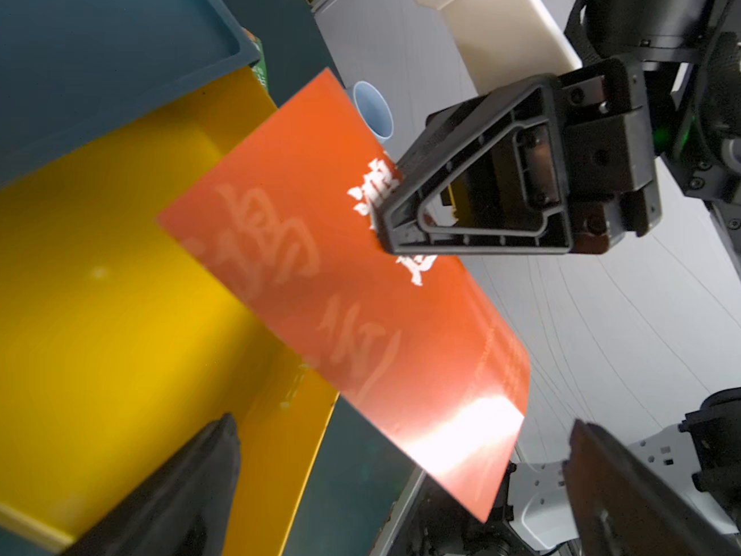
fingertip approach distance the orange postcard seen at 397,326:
3.3 cm
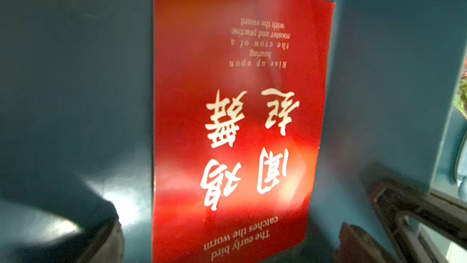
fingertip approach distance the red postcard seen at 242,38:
4.2 cm
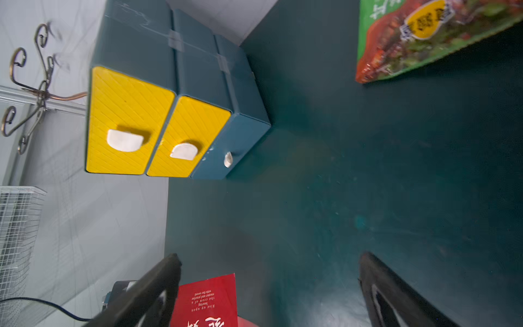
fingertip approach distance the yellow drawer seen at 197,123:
18.1 cm
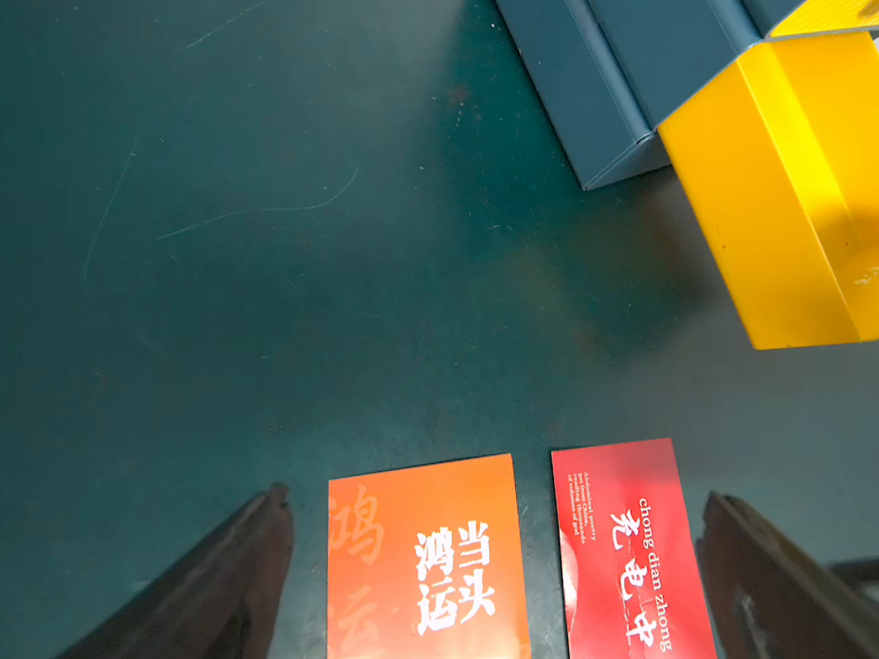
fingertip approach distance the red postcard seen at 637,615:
7.9 cm
